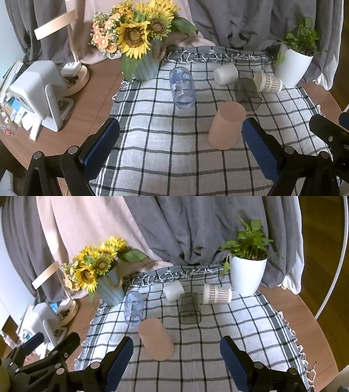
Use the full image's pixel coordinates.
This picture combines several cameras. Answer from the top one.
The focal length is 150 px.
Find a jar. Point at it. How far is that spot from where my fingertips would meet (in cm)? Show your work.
Where the fingertips would meet: at (180, 115), depth ≈ 13.1 cm
Jar: at (182, 87), depth ≈ 39.9 cm
Ahead = object depth − fingertip depth = 39.9 − 13.1 = 26.8 cm
Right of the fingertips ≈ 0.5 cm
Down from the fingertips ≈ -0.7 cm
Total distance = √(ahead² + right² + down²) = √(26.8² + 0.5² + (-0.7)²) = 26.8 cm
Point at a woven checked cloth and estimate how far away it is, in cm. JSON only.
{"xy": [172, 173], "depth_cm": 27.2}
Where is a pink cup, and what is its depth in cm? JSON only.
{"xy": [227, 124], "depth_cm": 26.4}
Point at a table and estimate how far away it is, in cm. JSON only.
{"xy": [85, 105], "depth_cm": 42.7}
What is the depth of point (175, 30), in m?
0.563
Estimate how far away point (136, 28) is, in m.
0.330
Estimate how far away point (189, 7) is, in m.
0.574
